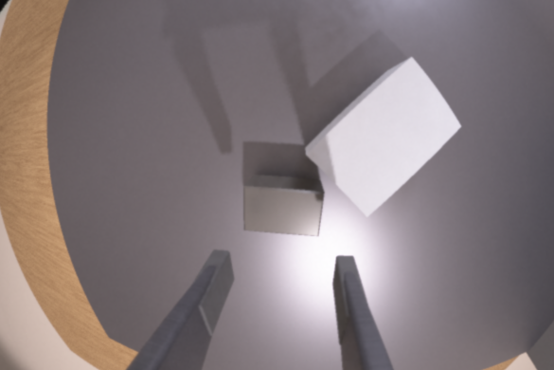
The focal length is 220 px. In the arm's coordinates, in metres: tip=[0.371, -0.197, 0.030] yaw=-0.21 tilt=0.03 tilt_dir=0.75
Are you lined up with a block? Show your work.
Block: pixel (283, 205)
Spot straight below the gripper: (287, 231)
Gap right in the image ≈ -0.002 m
Gap up in the image ≈ 0.018 m
Image right, in the arm's axes = (cos(yaw), sin(yaw)) = (cos(-0.21), sin(-0.21)) = (0.978, -0.208)
Image up, in the arm's axes = (-sin(yaw), cos(yaw)) = (0.208, 0.978)
Move = gap right × image right + gap up × image up = -0.002 × (0.978, -0.208) + 0.018 × (0.208, 0.978) = (0.002, 0.018) m
New position = tip + move = (0.371, -0.197) + (0.002, 0.018) = (0.373, -0.179) m
Length of the move = √(0.002² + 0.018²) = 0.018 m
Lined up (within 0.02 m)? 0.018 < 0.02, so yes
